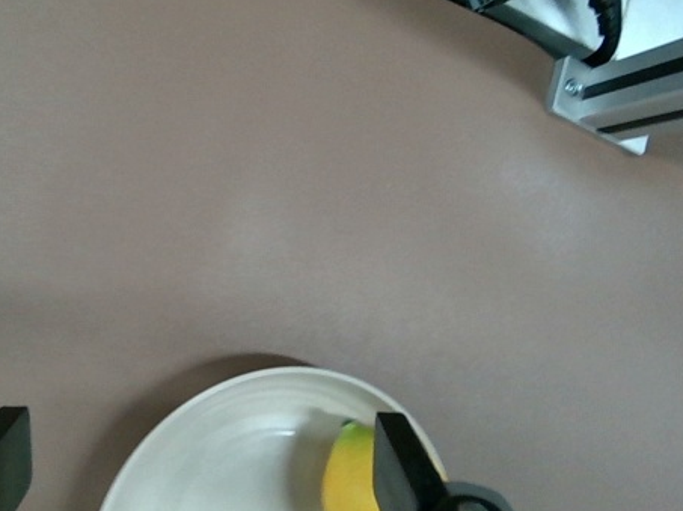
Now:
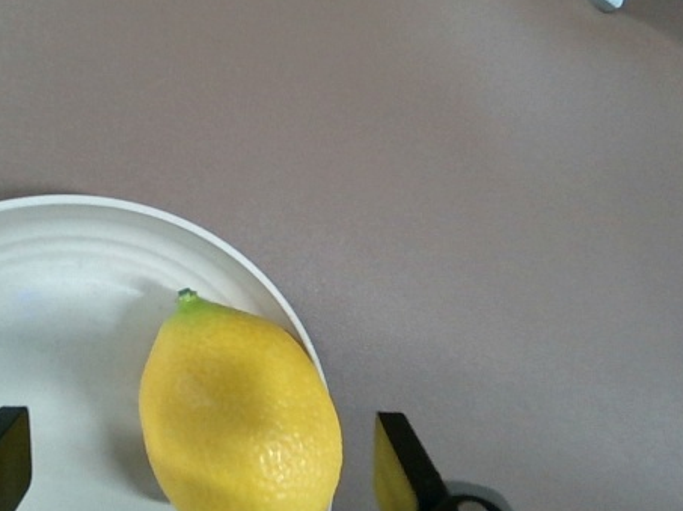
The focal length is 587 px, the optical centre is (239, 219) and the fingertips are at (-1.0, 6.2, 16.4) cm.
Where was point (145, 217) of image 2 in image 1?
[315, 372]
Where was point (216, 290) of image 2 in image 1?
[362, 412]
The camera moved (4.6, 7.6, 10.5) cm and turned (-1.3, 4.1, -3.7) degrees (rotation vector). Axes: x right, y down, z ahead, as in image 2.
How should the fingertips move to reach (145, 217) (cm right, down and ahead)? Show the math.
Match in image 1: (315, 372)
Lens distortion: small
Without the rotation = (315, 372) rotated by (1.3, -4.1, 3.7) degrees = (263, 360)
Disparity in y = 360 - 217 = 143 px
Pixels from centre = 360 - 219 = 141 px
Depth = (focal length × move down - pixels from centre × move ahead) / disparity = (587 × 7.6 - 141 × 10.5) / 143 = (4461.2 - 1480.5) / 143 = 2980.7 / 143 = 20.8 cm
Right of the camera = (x - centre x) × depth / focal length = (145 - 239) × 20.8 / 587 = -3.3 cm
Down from the camera = (y - centre y) × depth / focal length = (217 - 219) × 20.8 / 587 = -0.1 cm
From the fingertips = (right, down, depth) - fingertips = (-3.3, -0.1, 20.8) - (-1.0, 6.2, 16.4) = (-2.3, -6.3, 4.4) cm
Would closing now pinch that exact spot? no
